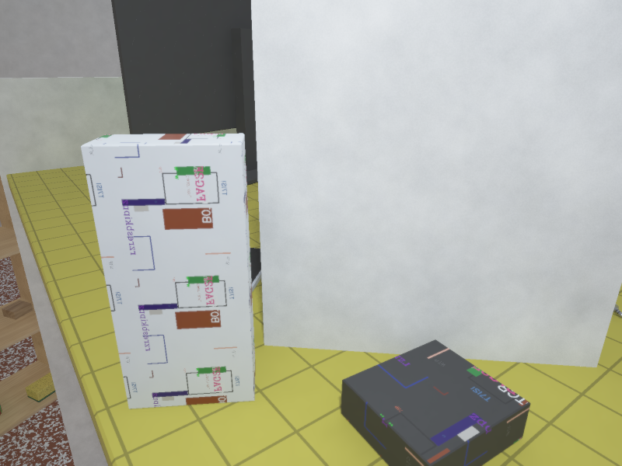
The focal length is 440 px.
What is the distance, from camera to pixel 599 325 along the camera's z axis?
1.073 feet

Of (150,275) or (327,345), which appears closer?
(150,275)

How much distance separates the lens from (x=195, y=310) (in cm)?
27.3

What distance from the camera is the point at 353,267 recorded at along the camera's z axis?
0.33m

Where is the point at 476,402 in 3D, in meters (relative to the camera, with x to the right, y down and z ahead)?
(0.100, 0.102, 0.263)

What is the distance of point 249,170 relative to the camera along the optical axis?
35.91 inches

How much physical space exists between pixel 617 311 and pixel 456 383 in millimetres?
234

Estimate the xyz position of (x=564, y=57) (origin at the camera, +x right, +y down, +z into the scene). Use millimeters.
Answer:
(154, -107, 266)

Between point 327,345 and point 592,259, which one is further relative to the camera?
point 327,345

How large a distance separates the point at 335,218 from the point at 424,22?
0.14 meters

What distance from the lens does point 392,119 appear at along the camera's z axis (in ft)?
0.95

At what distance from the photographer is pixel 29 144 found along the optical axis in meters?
0.92

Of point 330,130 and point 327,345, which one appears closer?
point 330,130

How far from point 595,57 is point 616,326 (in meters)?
0.25

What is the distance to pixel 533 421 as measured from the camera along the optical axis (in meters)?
0.29

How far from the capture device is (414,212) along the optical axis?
1.017ft
